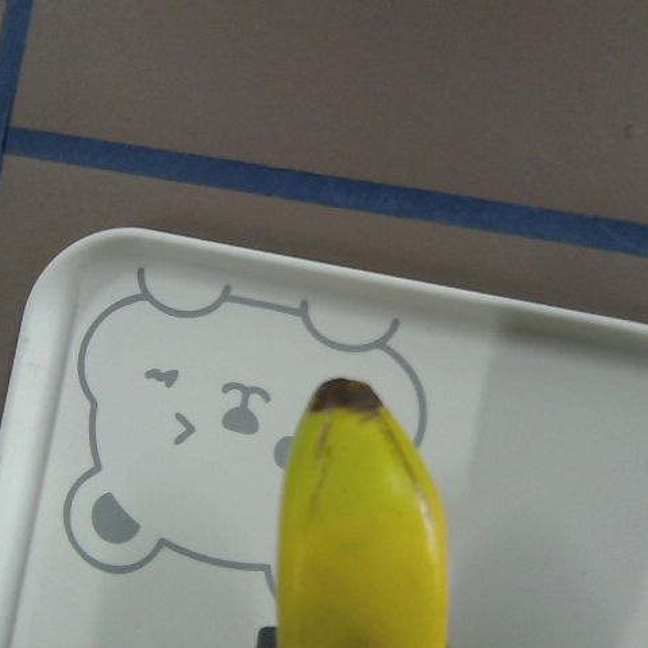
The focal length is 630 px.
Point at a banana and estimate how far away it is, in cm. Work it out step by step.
Location: (362, 559)
Edge pixels: (281, 512), (443, 512)
Apparent span = 443 − 281 = 162 px
Physical span ≈ 3.3 cm
Depth = focal length × physical span ÷ apparent span = 630 × 3.3 ÷ 162 = 12.8 cm
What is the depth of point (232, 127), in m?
0.206
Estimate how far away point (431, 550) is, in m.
0.124
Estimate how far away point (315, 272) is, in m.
0.193
